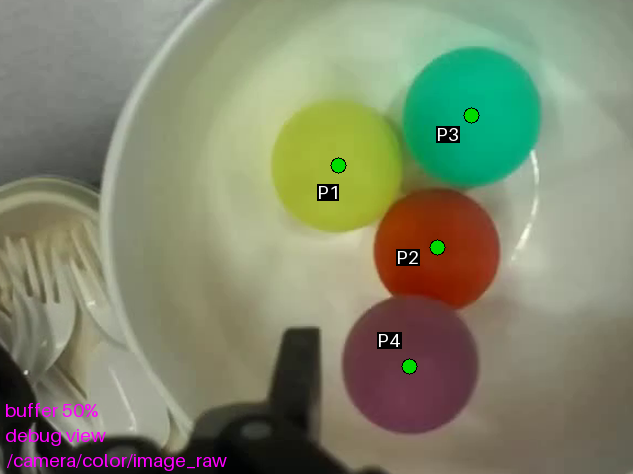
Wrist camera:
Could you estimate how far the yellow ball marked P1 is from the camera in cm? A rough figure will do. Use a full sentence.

The depth at the yellow ball marked P1 is 24 centimetres.

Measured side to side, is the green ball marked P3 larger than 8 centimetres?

no

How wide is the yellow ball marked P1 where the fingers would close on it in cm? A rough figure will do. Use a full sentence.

Side to side, the width of the yellow ball marked P1 is about 4 centimetres.

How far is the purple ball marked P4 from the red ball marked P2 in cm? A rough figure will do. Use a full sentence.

The red ball marked P2 lies at a distance from the purple ball marked P4 of about 4 centimetres.

